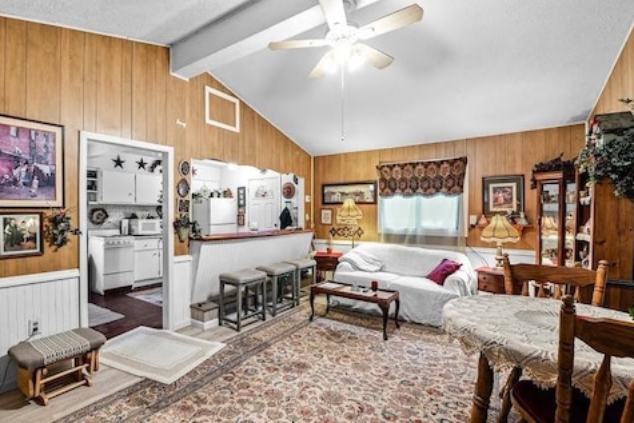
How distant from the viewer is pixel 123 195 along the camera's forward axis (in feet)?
18.3

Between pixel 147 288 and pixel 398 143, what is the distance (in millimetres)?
5068

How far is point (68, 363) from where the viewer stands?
2604 mm

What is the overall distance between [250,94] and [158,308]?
11.0 feet

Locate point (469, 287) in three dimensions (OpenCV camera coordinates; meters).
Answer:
(1.87, 0.97, 4.39)

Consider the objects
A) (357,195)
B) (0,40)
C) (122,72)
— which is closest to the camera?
(0,40)

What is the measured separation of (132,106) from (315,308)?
350 cm

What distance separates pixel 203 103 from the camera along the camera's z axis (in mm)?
4067

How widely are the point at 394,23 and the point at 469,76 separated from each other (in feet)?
7.00

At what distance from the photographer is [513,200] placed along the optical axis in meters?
5.14

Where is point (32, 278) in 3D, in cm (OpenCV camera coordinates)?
(-241, 57, 244)

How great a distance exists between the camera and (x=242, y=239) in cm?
442

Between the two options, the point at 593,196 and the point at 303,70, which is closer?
the point at 593,196

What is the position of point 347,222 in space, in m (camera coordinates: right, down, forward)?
(0.50, 0.20, 6.05)

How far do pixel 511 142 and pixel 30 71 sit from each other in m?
5.88

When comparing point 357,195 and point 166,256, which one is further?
point 357,195

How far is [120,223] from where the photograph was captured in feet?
18.8

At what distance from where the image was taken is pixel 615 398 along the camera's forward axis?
1.29 metres

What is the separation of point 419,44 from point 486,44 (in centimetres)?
61

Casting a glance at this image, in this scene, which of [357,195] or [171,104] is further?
[357,195]

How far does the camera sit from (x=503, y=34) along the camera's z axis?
10.7 ft

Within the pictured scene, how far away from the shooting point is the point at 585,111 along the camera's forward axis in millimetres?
4579

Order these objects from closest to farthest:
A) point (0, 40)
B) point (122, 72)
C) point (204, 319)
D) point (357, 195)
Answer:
point (0, 40) < point (122, 72) < point (204, 319) < point (357, 195)
